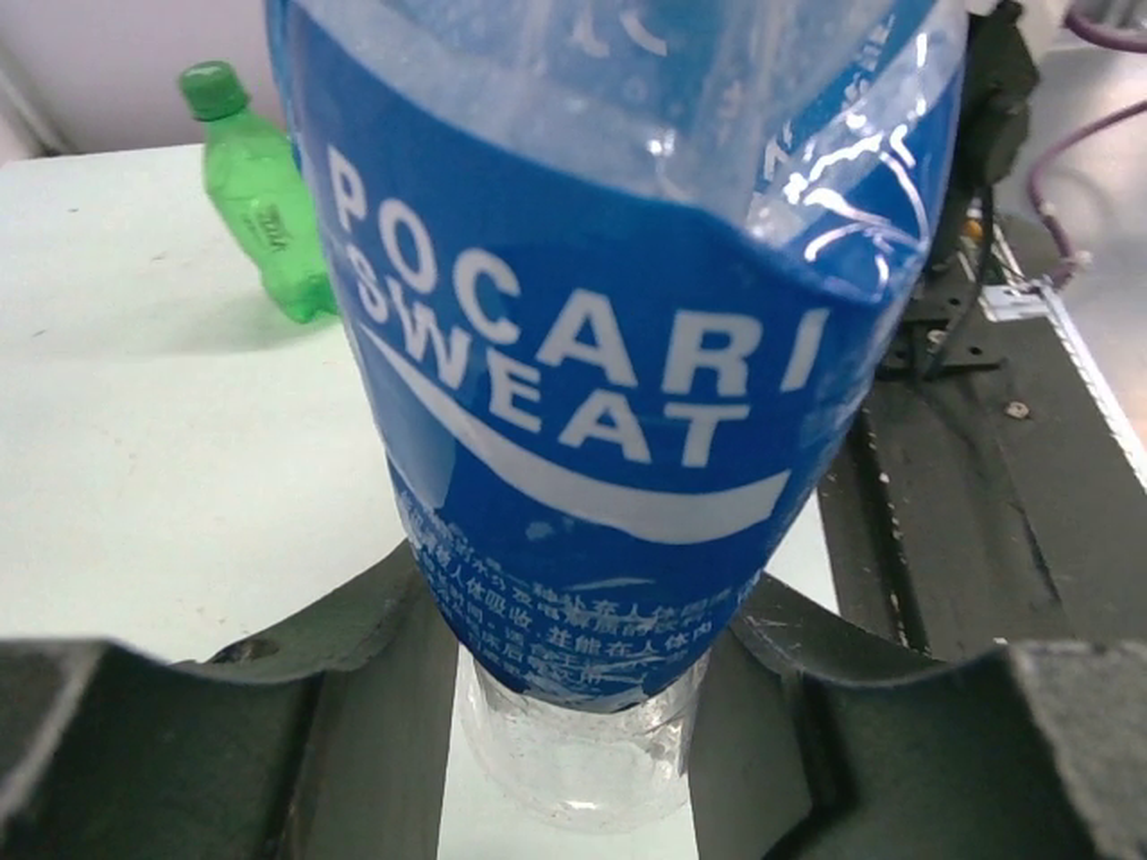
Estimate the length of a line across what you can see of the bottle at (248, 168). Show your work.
Physical size ≈ 16.0 cm
Edges: (207, 63), (308, 321)
Size in pixels = √((308 − 207)² + (321 − 63)²) = 277 px
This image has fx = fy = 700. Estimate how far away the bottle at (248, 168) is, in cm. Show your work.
Distance = focal length × physical size ÷ size in pixels = 700 × 16.0 ÷ 277 = 40.4 cm
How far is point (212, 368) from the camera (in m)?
0.462
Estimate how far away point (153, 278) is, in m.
0.531
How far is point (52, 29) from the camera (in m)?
0.649
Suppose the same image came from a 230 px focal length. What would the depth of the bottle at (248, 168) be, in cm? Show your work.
Distance = focal length × physical size ÷ size in pixels = 230 × 16.0 ÷ 277 = 13.3 cm
